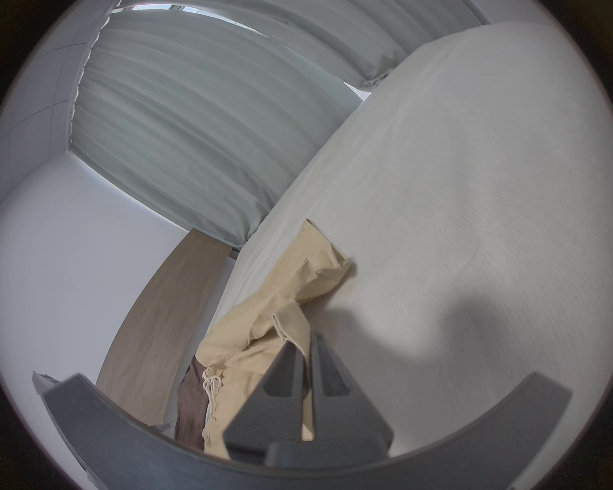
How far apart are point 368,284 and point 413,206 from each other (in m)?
0.086

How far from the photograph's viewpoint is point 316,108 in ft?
2.544

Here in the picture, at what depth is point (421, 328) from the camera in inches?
3.35

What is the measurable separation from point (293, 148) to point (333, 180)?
2.364 ft

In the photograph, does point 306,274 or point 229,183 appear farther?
point 229,183

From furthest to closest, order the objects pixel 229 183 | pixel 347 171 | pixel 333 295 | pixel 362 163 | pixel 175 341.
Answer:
1. pixel 229 183
2. pixel 175 341
3. pixel 347 171
4. pixel 362 163
5. pixel 333 295

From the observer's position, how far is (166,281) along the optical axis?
870 millimetres

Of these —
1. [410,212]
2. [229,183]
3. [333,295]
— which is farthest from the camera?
[229,183]

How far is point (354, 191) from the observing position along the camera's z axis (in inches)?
10.24

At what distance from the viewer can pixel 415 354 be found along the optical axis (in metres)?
0.079

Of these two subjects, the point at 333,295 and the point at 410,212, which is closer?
the point at 410,212

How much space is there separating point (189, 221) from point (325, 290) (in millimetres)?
1442

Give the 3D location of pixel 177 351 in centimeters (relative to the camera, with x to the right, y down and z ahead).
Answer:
(-70.3, 57.6, 66.6)

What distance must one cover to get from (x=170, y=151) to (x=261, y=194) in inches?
29.89

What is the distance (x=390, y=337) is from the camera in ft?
0.327

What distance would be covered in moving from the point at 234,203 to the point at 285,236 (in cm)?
87.8

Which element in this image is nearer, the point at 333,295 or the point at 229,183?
the point at 333,295

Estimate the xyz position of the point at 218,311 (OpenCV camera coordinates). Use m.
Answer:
(-0.472, 0.356, 0.797)

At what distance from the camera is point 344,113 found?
78.4 centimetres

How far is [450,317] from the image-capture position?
0.073 m

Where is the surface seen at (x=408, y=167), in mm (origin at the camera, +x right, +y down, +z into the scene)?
(126, -96, 171)

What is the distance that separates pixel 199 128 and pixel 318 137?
0.758 meters

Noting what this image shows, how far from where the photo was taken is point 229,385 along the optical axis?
0.780ft
